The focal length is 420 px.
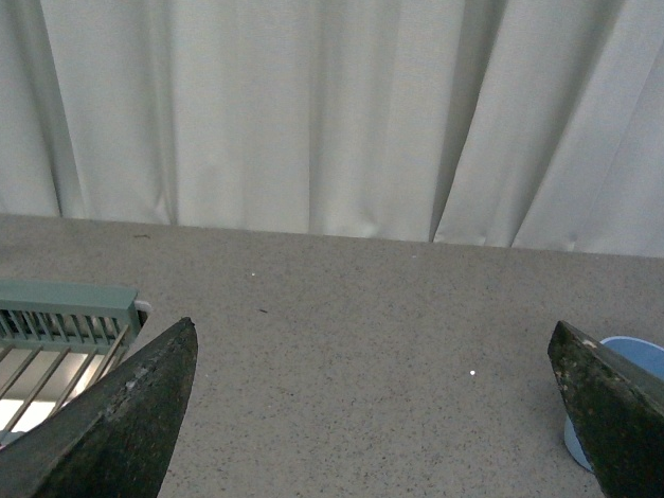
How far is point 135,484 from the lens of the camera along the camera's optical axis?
2.90 inches

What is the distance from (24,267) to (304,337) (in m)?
0.39

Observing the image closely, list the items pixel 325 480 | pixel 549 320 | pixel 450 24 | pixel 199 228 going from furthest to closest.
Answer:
1. pixel 199 228
2. pixel 549 320
3. pixel 450 24
4. pixel 325 480

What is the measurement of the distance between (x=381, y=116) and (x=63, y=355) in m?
0.49

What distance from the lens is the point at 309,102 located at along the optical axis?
553mm

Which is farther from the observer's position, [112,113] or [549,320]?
[112,113]

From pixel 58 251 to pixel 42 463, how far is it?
0.63 meters

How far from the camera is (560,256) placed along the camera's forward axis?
0.65 m

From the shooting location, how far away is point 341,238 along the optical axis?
0.65 m

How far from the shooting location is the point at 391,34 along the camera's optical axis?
50.4cm

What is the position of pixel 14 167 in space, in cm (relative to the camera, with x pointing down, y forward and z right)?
(-11.9, 61.5, -46.6)

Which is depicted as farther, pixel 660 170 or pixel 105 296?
pixel 660 170

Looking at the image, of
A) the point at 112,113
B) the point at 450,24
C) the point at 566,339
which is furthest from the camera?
the point at 112,113

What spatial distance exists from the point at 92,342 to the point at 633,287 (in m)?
0.73

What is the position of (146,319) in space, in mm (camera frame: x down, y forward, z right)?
(84, 502, -222)

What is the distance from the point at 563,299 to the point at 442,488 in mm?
339

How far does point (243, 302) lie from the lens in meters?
0.52

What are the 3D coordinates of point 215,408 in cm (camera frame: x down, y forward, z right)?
(14.9, 39.1, -10.9)

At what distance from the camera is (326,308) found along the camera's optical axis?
1.699 ft

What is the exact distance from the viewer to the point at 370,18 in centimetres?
49.9

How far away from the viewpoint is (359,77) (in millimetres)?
536

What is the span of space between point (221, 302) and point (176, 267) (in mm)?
101

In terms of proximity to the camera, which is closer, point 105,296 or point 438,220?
point 105,296
